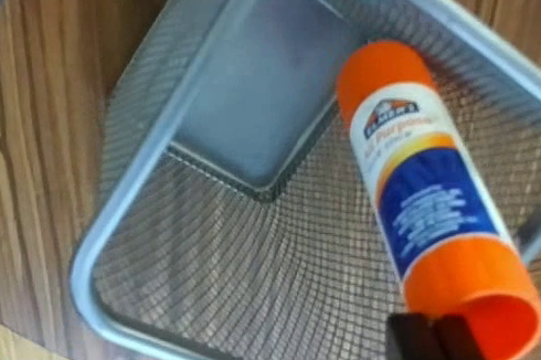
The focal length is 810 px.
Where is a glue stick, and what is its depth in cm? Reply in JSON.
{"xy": [458, 265], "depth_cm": 16.8}
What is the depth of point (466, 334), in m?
0.156
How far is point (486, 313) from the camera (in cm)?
16.7
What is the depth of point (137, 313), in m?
0.309
